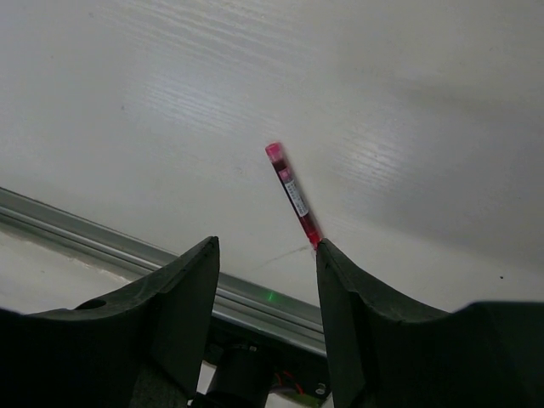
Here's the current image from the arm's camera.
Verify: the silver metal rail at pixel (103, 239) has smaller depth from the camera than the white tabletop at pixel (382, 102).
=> nope
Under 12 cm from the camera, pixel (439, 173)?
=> nope
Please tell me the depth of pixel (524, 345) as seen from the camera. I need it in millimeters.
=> From the lens, pixel (524, 345) is about 31 mm away.
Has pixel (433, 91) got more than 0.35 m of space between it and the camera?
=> nope
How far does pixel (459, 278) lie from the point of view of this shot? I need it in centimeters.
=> From where the picture was taken, pixel (459, 278) is about 25.9 cm away.
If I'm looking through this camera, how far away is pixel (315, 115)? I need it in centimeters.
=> Pixel (315, 115) has a depth from the camera of 21.7 cm.
